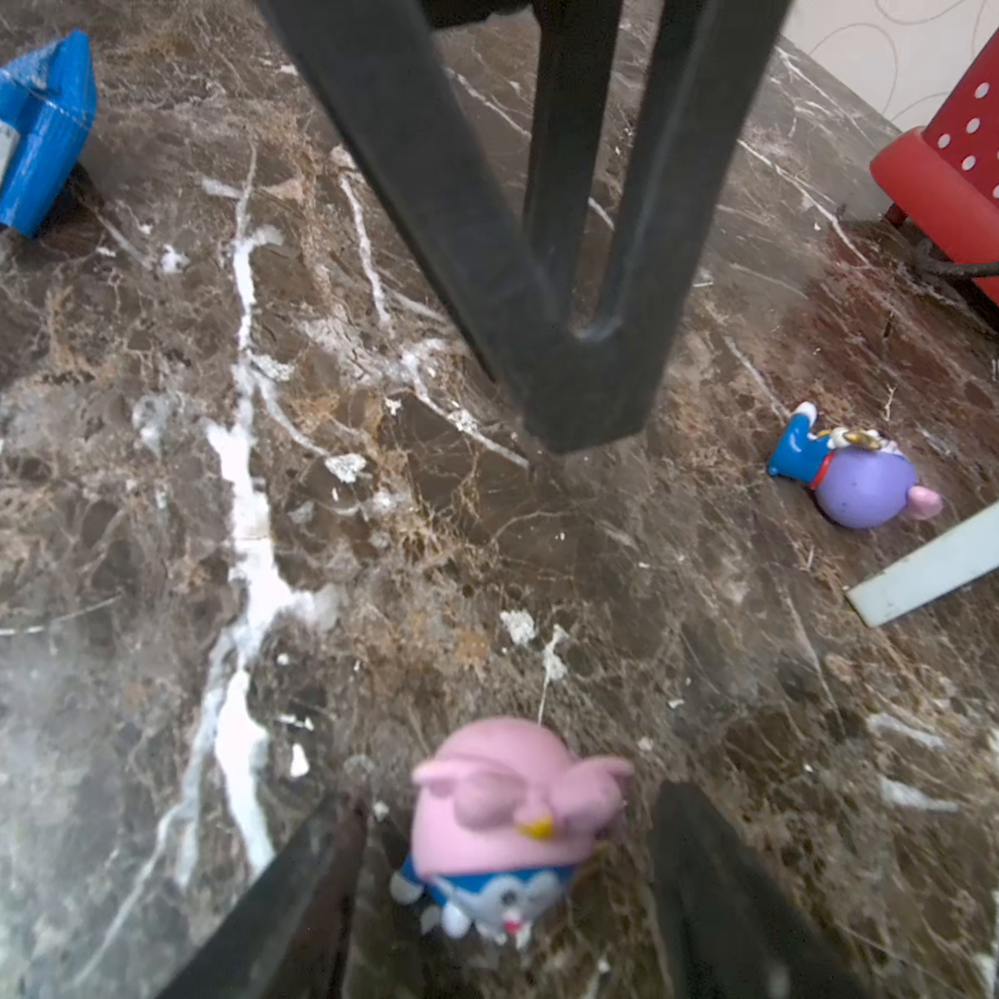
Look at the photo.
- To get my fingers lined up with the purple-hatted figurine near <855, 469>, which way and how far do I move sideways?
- Right: 10.7 cm
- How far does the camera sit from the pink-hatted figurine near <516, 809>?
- 8.3 cm
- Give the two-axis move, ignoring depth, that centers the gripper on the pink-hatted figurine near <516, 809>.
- Right: 0.0 cm / up: 1.1 cm
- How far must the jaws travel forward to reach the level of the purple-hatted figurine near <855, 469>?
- 9.9 cm
